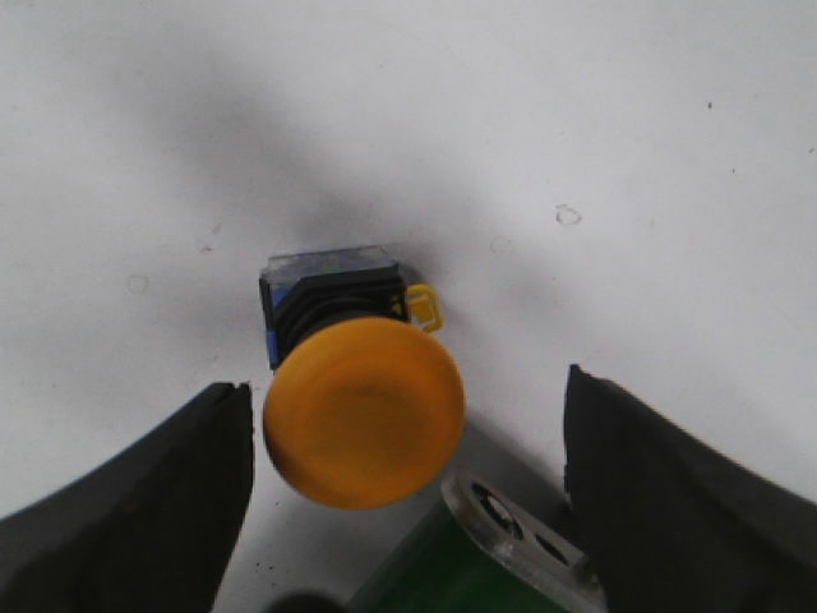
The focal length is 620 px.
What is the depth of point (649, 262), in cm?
20.9
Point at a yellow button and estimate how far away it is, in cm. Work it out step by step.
Pixel: (364, 409)
Edges: (264, 413), (464, 413)
Apparent span = 464 − 264 = 200 px
Actual span ≈ 3.8 cm
Depth = focal length × actual span ÷ apparent span = 620 × 3.8 ÷ 200 = 11.8 cm
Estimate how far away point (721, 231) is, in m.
0.21
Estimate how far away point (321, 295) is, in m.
0.15
